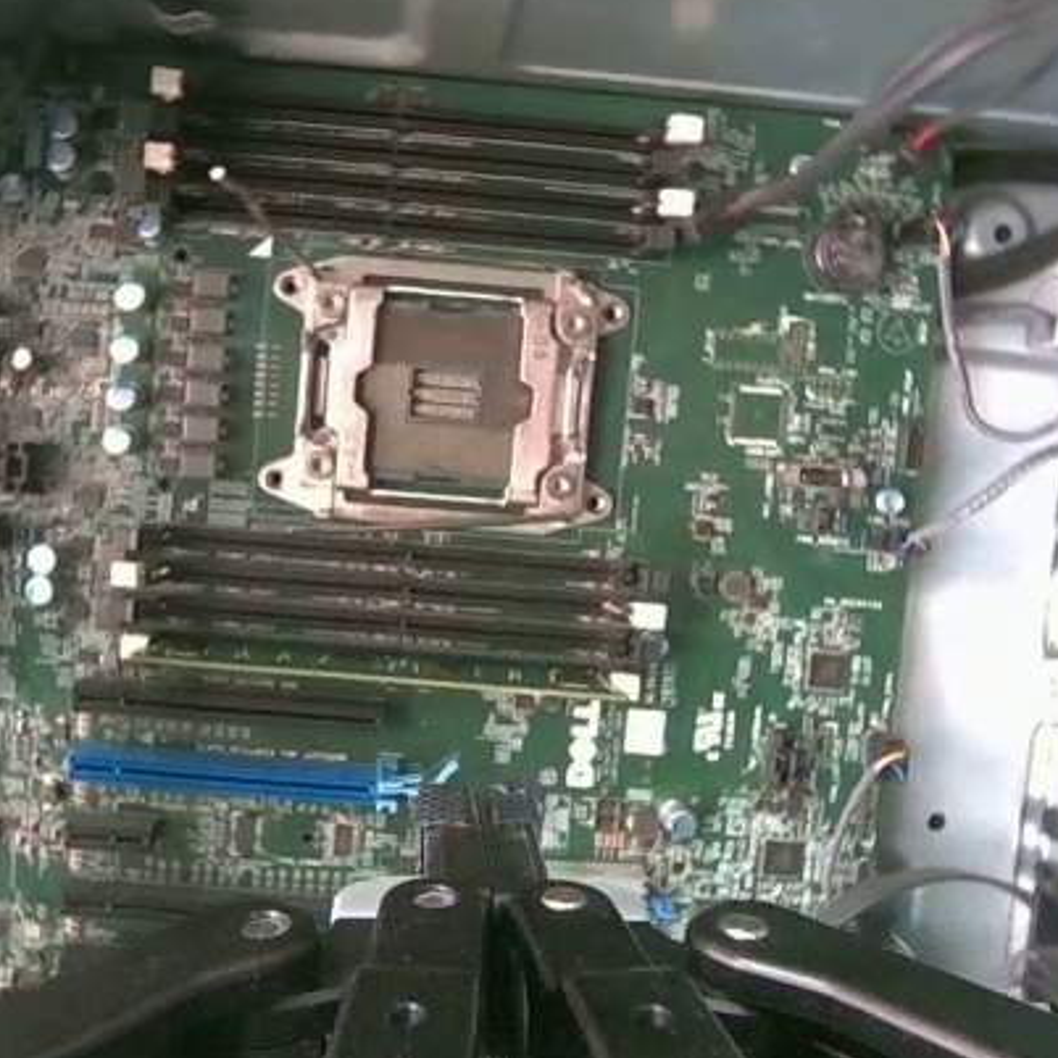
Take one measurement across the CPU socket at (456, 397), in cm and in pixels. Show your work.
Physical size ≈ 8.5 cm
Edge pixels: (297, 386), (588, 407)
Size in the image = √((588 − 297)² + (407 − 386)²) = 292 px
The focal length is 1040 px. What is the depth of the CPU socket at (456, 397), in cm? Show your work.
Distance = focal length × physical size ÷ size in the image = 1040 × 8.5 ÷ 292 = 30.3 cm
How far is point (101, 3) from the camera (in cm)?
27.4
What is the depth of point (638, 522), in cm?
30.9
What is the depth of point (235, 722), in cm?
30.7
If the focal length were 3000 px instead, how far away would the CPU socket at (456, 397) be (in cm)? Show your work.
Distance = focal length × physical size ÷ size in the image = 3000 × 8.5 ÷ 292 = 87.3 cm
